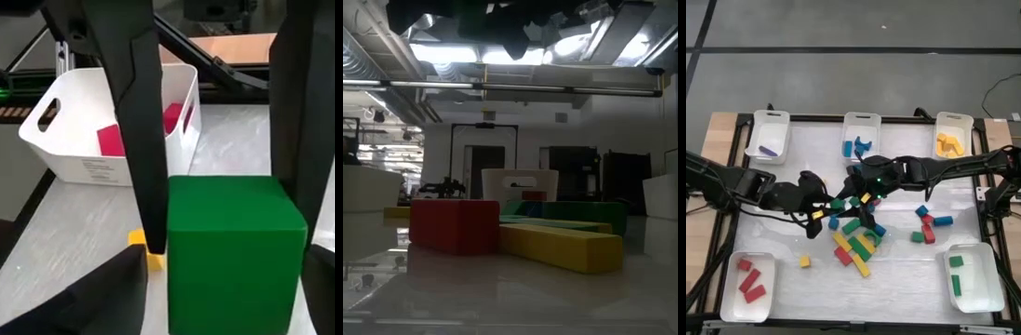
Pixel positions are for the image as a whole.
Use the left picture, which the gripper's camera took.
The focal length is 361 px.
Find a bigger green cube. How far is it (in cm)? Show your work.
Location: (234, 260)
Edge pixels: (167, 257), (303, 257)
Span in pixels = 303 - 167 = 136 px
True span ≈ 2.9 cm
Distance from the camera = focal length * true span / span in pixels = 361 * 2.9 / 136 = 7.7 cm
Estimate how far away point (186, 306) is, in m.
0.08
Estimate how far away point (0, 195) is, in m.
1.52
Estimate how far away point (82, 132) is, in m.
0.52
